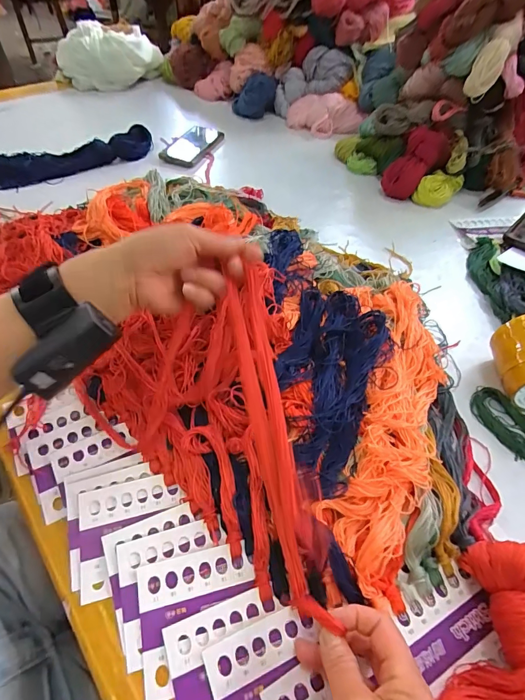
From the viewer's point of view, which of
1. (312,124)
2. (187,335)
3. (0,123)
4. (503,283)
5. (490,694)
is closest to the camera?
(490,694)

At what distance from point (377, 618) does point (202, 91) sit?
1150 millimetres

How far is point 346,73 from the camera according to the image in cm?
83.1

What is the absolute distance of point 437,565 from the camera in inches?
12.17

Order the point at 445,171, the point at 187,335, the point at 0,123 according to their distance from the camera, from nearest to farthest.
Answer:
the point at 187,335 → the point at 445,171 → the point at 0,123

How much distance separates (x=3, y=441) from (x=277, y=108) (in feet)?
2.980

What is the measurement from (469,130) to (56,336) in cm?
79.1

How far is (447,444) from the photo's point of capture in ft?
1.256

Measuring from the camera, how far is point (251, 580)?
11.93 inches

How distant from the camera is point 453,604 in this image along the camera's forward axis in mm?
302

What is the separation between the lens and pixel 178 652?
0.903ft

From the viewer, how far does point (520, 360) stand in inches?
15.50

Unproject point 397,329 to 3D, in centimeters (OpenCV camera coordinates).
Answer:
(15.2, -2.3, 42.4)

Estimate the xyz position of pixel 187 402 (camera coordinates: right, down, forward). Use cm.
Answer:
(-7.3, 5.1, 36.7)

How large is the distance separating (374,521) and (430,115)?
71.8 centimetres

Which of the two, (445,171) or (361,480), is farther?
(445,171)

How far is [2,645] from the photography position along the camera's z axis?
0.975ft

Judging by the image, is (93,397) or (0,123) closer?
(93,397)

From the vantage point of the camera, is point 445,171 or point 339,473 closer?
point 339,473

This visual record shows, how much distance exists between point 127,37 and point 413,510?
1.200 metres

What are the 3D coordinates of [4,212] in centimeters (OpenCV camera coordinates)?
(-42.9, -22.9, 62.5)

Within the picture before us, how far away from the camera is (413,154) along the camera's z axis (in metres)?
0.686

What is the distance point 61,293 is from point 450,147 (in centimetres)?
69.8
